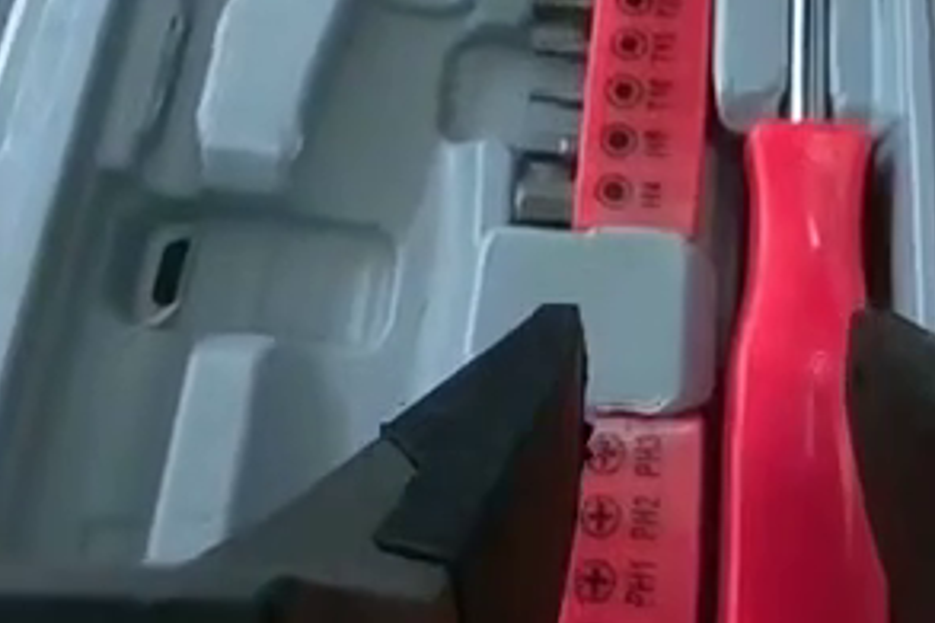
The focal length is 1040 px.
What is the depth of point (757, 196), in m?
0.13
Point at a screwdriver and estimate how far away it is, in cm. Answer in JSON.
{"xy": [792, 356], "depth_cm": 12.2}
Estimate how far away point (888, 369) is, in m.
0.09
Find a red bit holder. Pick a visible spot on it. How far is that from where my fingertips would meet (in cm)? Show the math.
Where the fingertips would meet: pixel (714, 354), depth: about 11.0 cm
Red bit holder: pixel (649, 68), depth: about 14.2 cm
Forward = object depth - fingertip depth = 14.2 - 11.0 = 3.2 cm
Right of the fingertips: about -0.6 cm
Down from the fingertips: about -3.3 cm
Straight-line distance = sqrt(forward^2 + right^2 + down^2) = sqrt(3.2^2 + (-0.6)^2 + (-3.3)^2) = 4.6 cm
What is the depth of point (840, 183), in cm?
13.1
